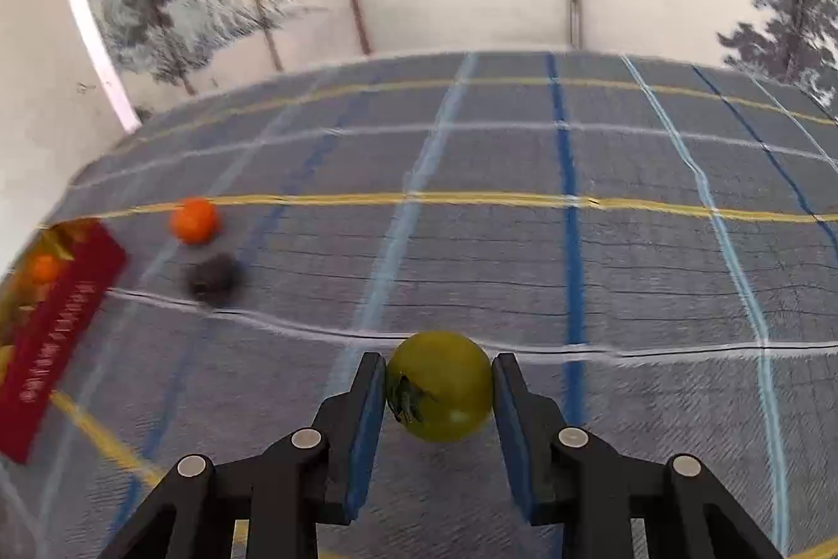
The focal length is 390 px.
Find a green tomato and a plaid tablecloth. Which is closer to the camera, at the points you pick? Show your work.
Green tomato: at (440, 385), depth ≈ 11.1 cm
Plaid tablecloth: at (629, 265), depth ≈ 19.3 cm
Comparison: 11.1 < 19.3
Closer to the camera: green tomato
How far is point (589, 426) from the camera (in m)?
0.141
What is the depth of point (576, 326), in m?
0.174
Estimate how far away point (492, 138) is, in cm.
29.9
